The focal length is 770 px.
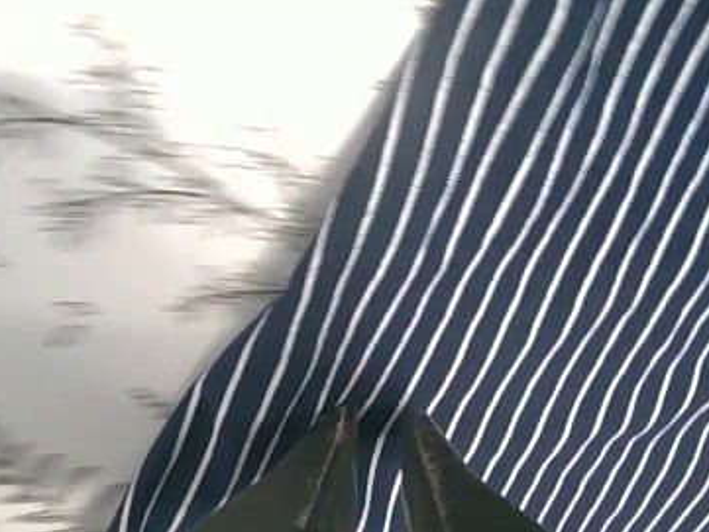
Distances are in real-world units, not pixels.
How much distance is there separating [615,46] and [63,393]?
11.2 cm

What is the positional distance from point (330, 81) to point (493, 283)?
50 millimetres

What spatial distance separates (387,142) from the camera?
127 mm

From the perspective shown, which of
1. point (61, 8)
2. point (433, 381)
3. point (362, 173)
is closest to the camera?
point (61, 8)

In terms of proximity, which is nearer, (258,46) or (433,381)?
(258,46)

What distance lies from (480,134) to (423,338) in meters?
0.040

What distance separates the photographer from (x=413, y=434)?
12.6cm

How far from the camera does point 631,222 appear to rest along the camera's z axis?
0.493ft

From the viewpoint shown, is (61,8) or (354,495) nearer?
(61,8)

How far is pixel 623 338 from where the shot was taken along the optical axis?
161 mm

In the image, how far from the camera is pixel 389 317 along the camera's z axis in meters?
0.143

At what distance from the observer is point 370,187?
130 mm

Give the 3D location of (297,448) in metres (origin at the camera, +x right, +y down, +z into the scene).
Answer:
(-0.009, 0.028, 0.118)

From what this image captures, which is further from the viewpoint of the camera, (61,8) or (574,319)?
(574,319)

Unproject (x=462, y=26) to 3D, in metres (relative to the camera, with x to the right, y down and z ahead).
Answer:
(0.017, -0.037, 0.122)

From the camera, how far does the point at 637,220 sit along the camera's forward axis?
0.151m

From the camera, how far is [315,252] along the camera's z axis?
132mm

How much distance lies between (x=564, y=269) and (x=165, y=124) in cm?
7.9

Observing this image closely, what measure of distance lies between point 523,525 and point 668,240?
8.9 centimetres

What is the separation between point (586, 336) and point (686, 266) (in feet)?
0.085

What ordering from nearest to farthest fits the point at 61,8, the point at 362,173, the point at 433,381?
the point at 61,8, the point at 362,173, the point at 433,381

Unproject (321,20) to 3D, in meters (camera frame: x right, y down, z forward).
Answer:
(-0.005, -0.036, 0.116)

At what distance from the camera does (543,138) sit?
13.6 cm
